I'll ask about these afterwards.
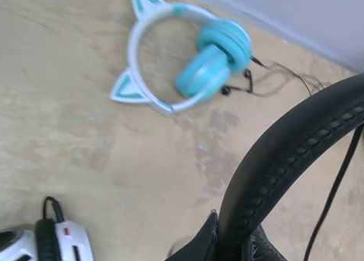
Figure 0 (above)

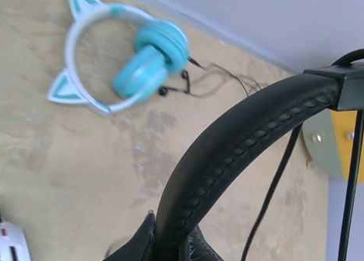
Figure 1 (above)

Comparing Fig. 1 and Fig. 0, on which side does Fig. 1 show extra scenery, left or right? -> Right
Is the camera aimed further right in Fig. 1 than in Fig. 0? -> Yes
